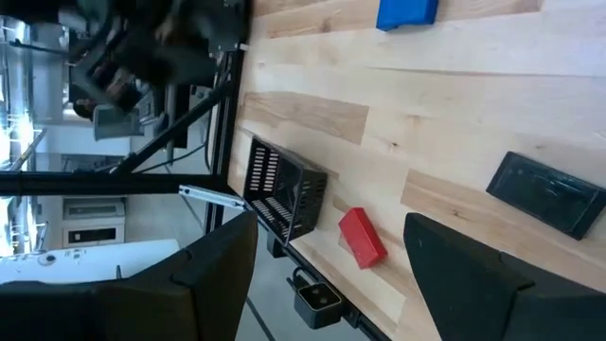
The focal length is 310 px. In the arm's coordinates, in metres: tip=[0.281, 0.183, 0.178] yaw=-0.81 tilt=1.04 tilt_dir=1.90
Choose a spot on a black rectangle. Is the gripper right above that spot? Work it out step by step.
Black rectangle: at (548, 193)
Going straight down, the gripper lands at: (541, 202)
Gap right in the picture ≈ 0.004 m
Gap up in the picture ≈ 0.006 m
Picture right, in the arm's axes = (cos(yaw), sin(yaw)) = (cos(-0.81), sin(-0.81)) = (0.689, -0.724)
Picture up, in the arm's axes = (-sin(yaw), cos(yaw)) = (0.724, 0.689)
Move = gap right × picture right + gap up × picture up = 0.004 × (0.689, -0.724) + 0.006 × (0.724, 0.689) = (0.007, 0.001) m
Goal = tip + move = (0.281, 0.183) + (0.007, 0.001) = (0.288, 0.184) m
Length of the move = √(0.007² + 0.001²) = 0.007 m
Lined up (within 0.02 m)? 0.007 < 0.02, so yes
